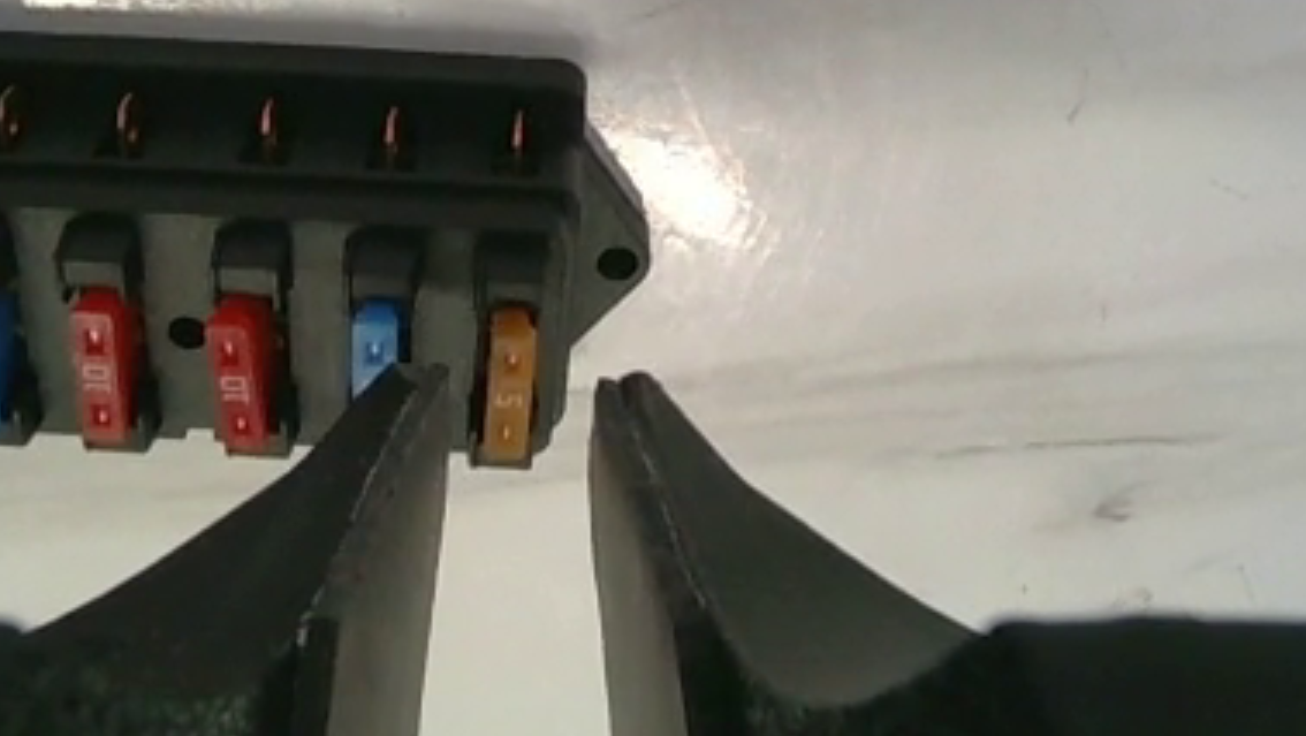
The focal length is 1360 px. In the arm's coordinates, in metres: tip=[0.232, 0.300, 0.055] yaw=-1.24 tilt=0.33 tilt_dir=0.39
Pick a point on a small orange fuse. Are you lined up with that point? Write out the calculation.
Small orange fuse: pixel (513, 336)
Where the gripper would land: (493, 360)
Gap right in the image ≈ 0.002 m
Gap up in the image ≈ 0.003 m
Image right, in the arm's axes = (cos(yaw), sin(yaw)) = (cos(-1.24), sin(-1.24)) = (0.325, -0.946)
Image up, in the arm's axes = (-sin(yaw), cos(yaw)) = (0.946, 0.325)
Move = gap right · image right + gap up · image up = 0.002 · (0.325, -0.946) + 0.003 · (0.946, 0.325) = (0.003, -0.001) m
Goal = tip + move = (0.232, 0.300) + (0.003, -0.001) = (0.235, 0.299) m
Distance to move = √(0.003² + (-0.001)²) = 0.003 m
Lined up (within 0.02 m)? 0.003 < 0.02, so yes
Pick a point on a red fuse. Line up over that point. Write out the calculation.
Red fuse: pixel (105, 326)
Where the gripper would land: (493, 360)
Gap right in the image ≈ -0.044 m
Gap up in the image ≈ 0.005 m
Image right, in the arm's axes = (cos(yaw), sin(yaw)) = (cos(-1.24), sin(-1.24)) = (0.325, -0.946)
Image up, in the arm's axes = (-sin(yaw), cos(yaw)) = (0.946, 0.325)
Move = gap right · image right + gap up · image up = -0.044 · (0.325, -0.946) + 0.005 · (0.946, 0.325) = (-0.010, 0.043) m
Goal = tip + move = (0.232, 0.300) + (-0.010, 0.043) = (0.222, 0.343) m
Distance to move = √((-0.010)² + 0.043²) = 0.044 m
Lined up already (within 0.02 m)? 0.044 ≥ 0.02, so no
